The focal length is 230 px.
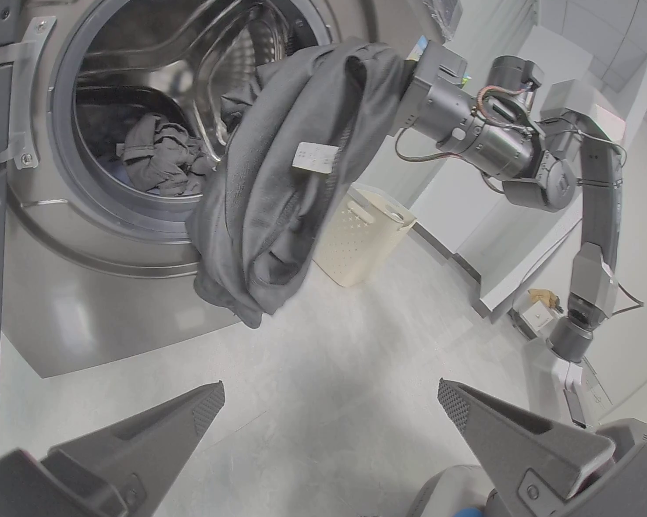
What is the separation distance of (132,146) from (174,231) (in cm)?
15.7

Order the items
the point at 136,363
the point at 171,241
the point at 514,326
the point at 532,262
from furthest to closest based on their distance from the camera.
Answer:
1. the point at 514,326
2. the point at 532,262
3. the point at 136,363
4. the point at 171,241

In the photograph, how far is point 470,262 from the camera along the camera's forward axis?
2467mm

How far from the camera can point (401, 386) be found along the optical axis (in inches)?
26.07

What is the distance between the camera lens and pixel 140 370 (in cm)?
35.1

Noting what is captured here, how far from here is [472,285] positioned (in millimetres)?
2113

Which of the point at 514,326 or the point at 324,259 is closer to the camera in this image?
the point at 324,259

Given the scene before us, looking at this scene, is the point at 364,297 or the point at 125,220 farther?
the point at 364,297

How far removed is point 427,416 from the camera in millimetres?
601

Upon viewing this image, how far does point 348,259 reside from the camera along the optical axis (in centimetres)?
86.0

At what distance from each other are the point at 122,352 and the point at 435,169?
2736mm

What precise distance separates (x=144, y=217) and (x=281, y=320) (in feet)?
1.58

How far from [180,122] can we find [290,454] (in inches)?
28.76

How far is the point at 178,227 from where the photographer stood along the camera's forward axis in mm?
274

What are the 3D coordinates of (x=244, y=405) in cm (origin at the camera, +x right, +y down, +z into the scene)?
(-16.9, 31.1, 41.4)

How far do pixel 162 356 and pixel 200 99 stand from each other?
21.60 inches

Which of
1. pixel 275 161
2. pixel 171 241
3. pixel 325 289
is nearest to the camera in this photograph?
pixel 275 161

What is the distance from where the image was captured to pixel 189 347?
0.45 metres

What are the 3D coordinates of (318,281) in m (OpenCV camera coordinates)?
(-0.022, 0.091, 0.878)

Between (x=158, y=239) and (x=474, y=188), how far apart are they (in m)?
2.65

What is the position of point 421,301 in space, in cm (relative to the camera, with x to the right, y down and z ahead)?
(55.5, 24.0, 120.9)

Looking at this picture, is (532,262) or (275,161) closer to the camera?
(275,161)

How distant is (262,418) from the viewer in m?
0.41
